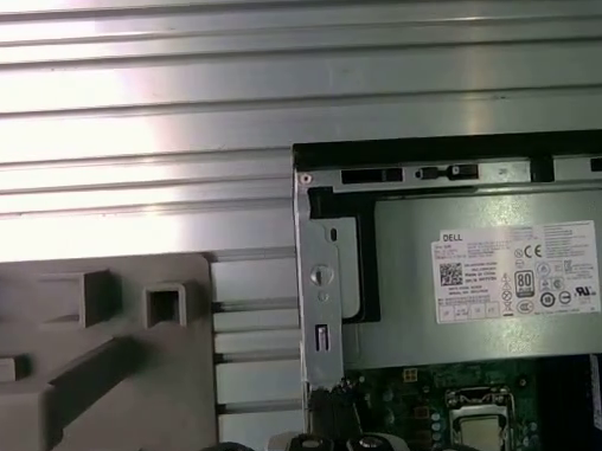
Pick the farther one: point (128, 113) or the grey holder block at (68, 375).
Point (128, 113)
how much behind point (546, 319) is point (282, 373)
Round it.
6 in
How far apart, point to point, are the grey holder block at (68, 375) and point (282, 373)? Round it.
6 in
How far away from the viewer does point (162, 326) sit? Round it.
14 in
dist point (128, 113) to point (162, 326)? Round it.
7 in
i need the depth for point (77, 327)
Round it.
13 in
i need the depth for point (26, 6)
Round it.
15 in
